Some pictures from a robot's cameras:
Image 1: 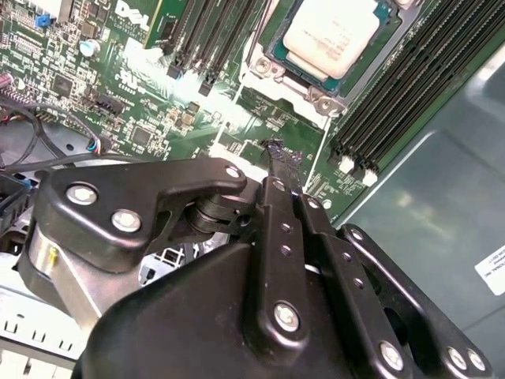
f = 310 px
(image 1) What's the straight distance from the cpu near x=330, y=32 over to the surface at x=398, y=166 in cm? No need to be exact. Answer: around 10 cm
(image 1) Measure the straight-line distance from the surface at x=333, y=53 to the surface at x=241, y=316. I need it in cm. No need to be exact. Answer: around 16 cm
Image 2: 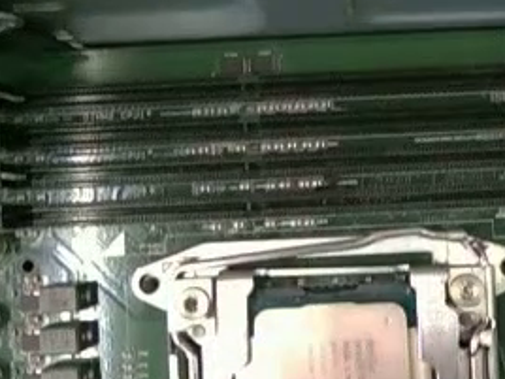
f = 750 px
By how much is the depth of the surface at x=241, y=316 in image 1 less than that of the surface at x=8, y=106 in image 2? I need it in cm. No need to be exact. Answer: 14 cm
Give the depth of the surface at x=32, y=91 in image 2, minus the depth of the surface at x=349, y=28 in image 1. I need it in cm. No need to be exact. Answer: 3 cm
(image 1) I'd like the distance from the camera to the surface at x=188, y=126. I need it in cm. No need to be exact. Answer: around 22 cm
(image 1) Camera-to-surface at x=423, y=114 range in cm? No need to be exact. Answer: around 20 cm
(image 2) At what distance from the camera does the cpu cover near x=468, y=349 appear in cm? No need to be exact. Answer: around 18 cm
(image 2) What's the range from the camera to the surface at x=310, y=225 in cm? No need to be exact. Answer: around 19 cm
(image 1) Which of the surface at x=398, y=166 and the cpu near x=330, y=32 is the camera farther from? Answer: the surface at x=398, y=166
